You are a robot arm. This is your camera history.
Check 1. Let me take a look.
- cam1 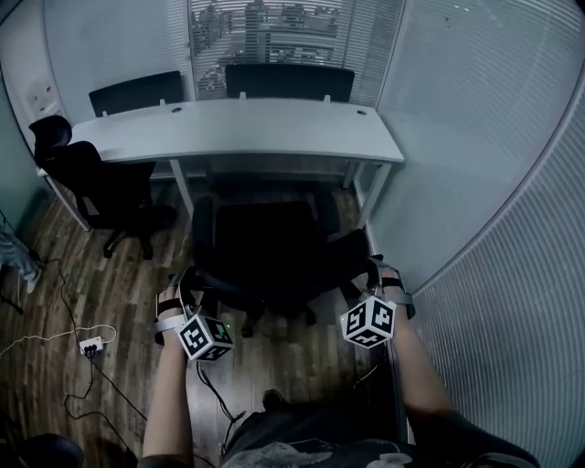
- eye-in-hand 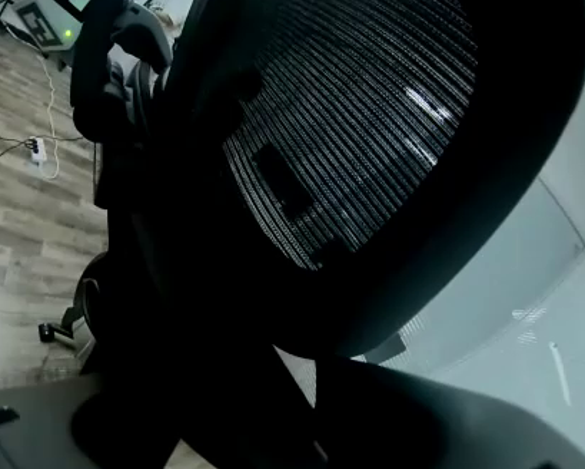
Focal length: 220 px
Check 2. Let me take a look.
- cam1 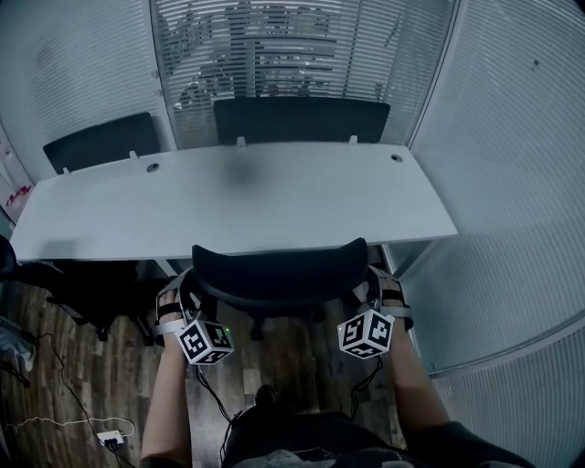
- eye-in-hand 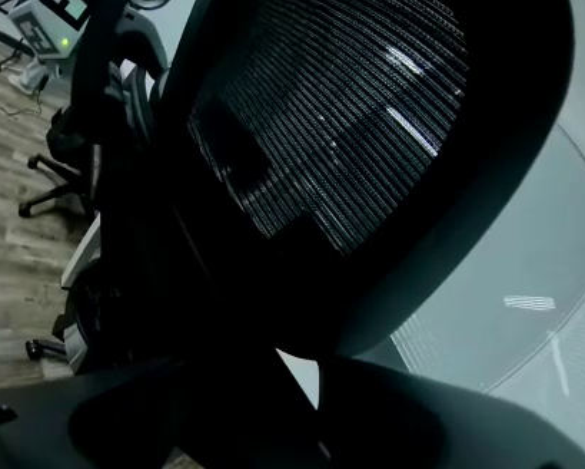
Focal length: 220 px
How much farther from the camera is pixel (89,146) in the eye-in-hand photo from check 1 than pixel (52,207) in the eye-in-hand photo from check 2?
18.6in
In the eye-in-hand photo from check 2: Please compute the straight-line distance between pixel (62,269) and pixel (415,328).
Roughly 63.6in
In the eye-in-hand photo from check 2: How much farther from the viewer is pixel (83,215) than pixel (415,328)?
Roughly 6.4in
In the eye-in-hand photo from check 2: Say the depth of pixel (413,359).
Roughly 29.6in
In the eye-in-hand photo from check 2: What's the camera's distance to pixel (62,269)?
Roughly 26.6in
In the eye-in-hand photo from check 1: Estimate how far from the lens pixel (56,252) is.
Roughly 26.7in
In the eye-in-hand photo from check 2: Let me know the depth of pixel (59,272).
Roughly 25.7in
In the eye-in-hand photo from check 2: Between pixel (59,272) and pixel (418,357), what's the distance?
Roughly 64.4in
